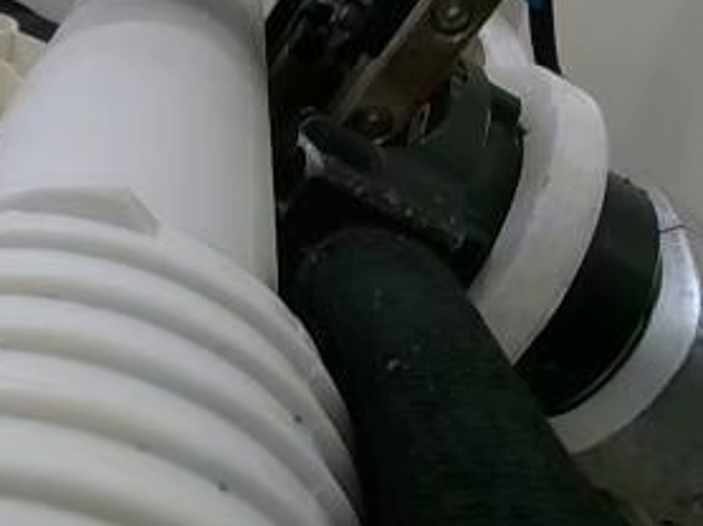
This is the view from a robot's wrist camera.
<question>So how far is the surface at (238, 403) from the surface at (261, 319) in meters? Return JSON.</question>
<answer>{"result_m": 0.008}</answer>
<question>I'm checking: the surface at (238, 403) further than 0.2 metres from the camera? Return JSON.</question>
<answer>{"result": false}</answer>
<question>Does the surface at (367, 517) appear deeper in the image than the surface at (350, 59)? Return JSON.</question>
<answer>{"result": false}</answer>
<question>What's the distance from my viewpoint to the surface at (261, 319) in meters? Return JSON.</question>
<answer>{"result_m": 0.080}</answer>
